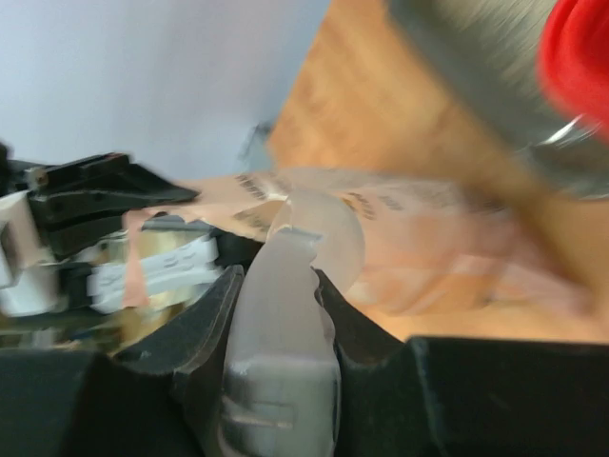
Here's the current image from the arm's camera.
(1) The spot at pixel x=594, y=136 — depth? Answer in centimetres.
Solution: roughly 23.2 cm
(2) The spot at pixel x=107, y=134 — depth? Answer in centimetres.
Solution: roughly 74.9 cm
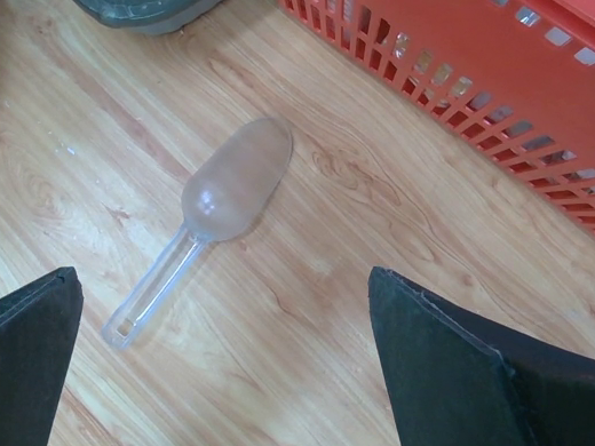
(3) The spot at pixel x=280, y=48 — depth? Answer in centimetres.
Solution: roughly 43.2 cm
(4) The spot at pixel x=497, y=389 — depth? Answer in centimetres.
Solution: roughly 8.4 cm
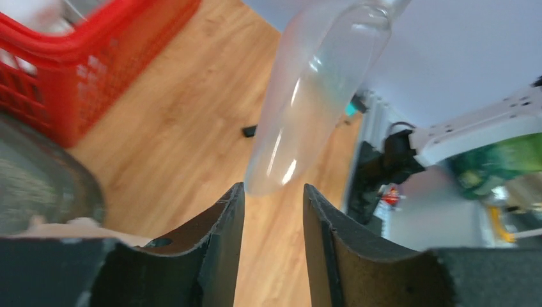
(5) The spot at pixel x=57, y=32 — depth? Answer in centimetres.
Solution: roughly 30.3 cm
(6) The spot at pixel x=175, y=116 — depth? Answer in centimetres.
Solution: roughly 46.5 cm
